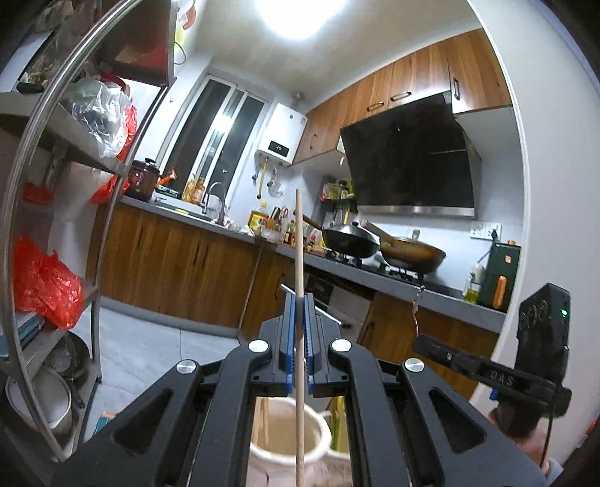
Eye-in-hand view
Looking at this photo, what's the depth of the spot at (155, 298)? It's roughly 1.33m from the lens.
From this vantage point, how far off is the spot at (163, 153)? I'd estimate 1.75m.
Taking depth into account, what's the distance between the spot at (198, 344) and the spot at (227, 188)? It's about 1.44m.
how about the spot at (198, 344), is it farther than 2m from the camera
Reply YES or NO. NO
What distance is there between the spot at (155, 298) and the spot at (482, 285)? My estimate is 1.80m.
Is the spot at (482, 285) less than 1m from the camera? Reply YES or NO. YES
What's the z-distance of the spot at (227, 188) from the camera? Around 2.13m.
Depth estimate for the spot at (131, 293), please. It's about 1.24m away.
